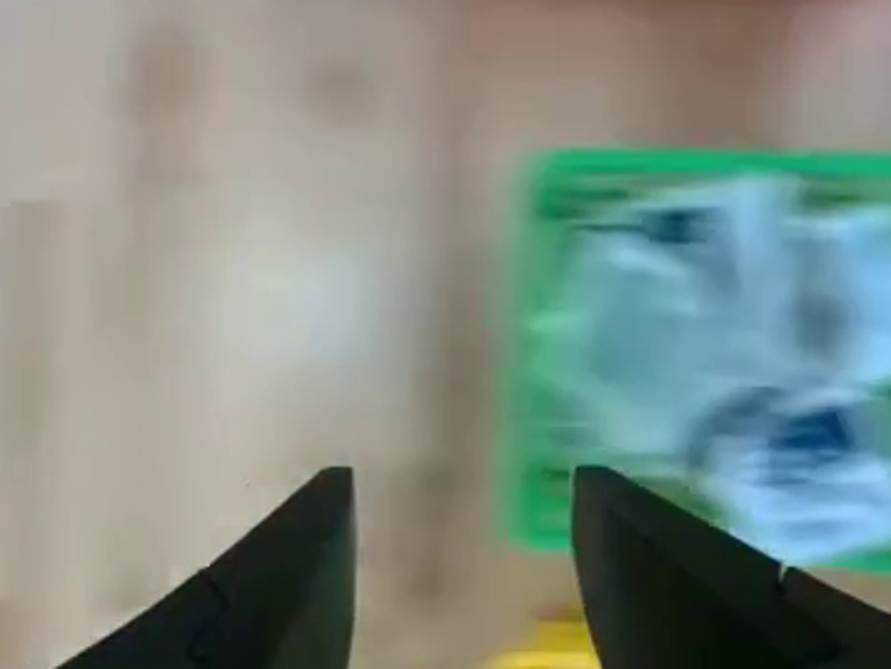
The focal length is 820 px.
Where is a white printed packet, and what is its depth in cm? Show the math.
Pixel: (812, 480)
Edges: (790, 404), (841, 557)
Size in the image = √((841 − 790)² + (557 − 404)²) = 161 px
Physical size ≈ 4.5 cm
Distance = focal length × physical size / size in the image = 820 × 4.5 / 161 = 22.9 cm
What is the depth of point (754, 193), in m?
0.220
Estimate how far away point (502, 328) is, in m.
0.284
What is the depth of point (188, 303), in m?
0.295
